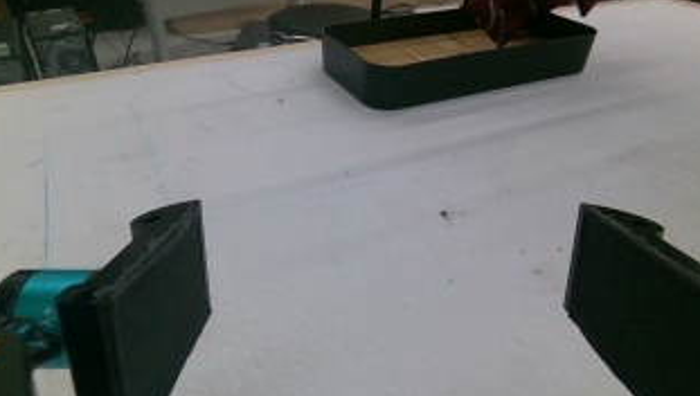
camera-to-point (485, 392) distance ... 6.3 in.
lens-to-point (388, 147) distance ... 11.4 in.
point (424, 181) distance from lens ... 10.3 in.
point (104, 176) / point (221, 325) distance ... 5.1 in.
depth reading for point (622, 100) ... 13.9 in.
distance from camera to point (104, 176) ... 10.2 in.
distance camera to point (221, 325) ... 7.0 in.
